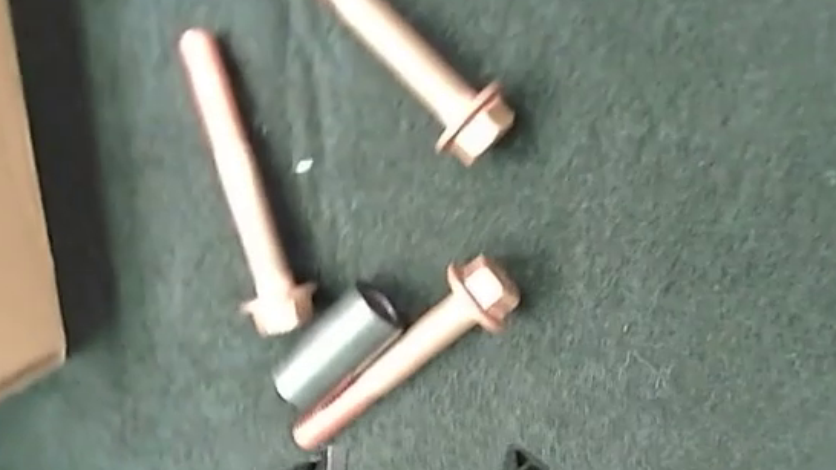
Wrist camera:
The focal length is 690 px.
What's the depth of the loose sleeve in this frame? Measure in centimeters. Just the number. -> 16.6
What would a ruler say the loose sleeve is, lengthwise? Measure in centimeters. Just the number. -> 3.7
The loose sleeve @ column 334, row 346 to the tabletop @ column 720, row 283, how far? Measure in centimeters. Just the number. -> 9.4
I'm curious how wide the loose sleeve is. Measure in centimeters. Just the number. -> 1.7
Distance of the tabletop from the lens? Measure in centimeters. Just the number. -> 16.8
